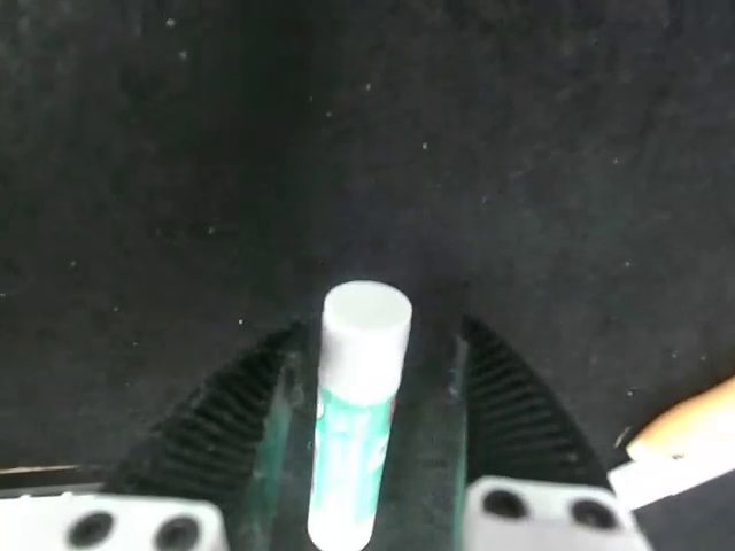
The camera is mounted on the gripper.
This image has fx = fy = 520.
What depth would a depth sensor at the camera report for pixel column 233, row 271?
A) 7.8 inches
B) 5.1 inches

B

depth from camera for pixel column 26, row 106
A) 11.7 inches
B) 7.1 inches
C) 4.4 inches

C

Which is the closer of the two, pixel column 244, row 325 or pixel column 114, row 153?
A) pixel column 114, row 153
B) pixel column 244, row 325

A

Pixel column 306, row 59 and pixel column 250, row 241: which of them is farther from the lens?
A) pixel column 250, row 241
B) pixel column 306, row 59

A

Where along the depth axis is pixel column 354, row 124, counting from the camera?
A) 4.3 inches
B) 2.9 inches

A

